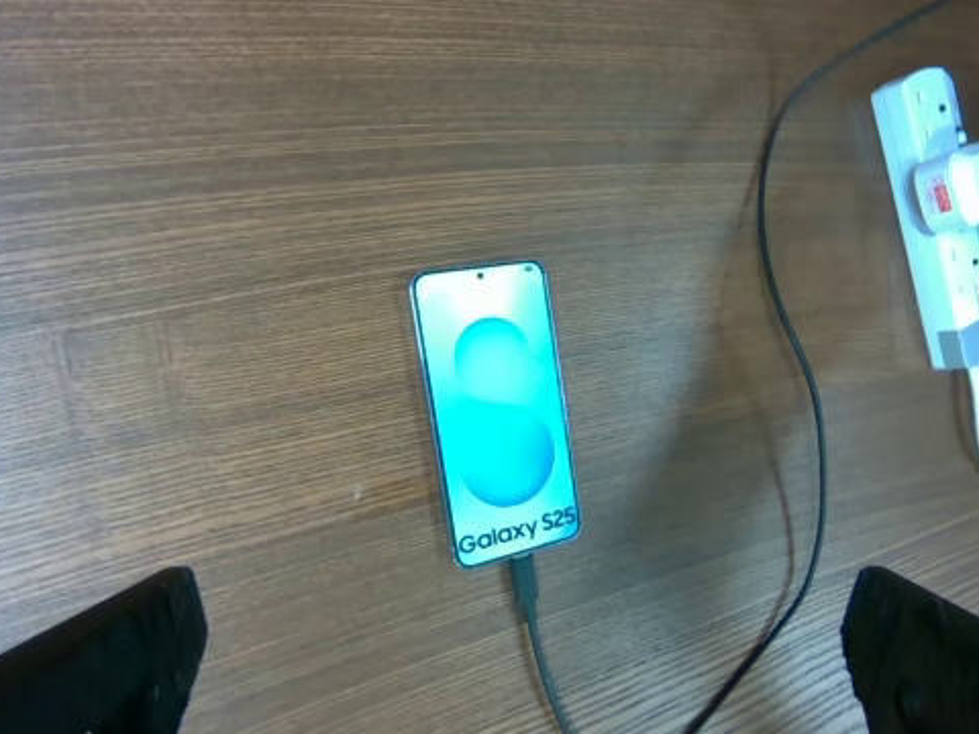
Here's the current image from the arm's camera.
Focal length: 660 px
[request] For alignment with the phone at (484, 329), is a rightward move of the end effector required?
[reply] no
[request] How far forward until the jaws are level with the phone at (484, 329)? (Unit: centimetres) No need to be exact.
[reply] 23 centimetres
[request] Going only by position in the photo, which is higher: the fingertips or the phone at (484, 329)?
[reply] the phone at (484, 329)
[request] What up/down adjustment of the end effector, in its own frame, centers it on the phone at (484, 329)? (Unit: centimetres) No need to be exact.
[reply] 5 centimetres down
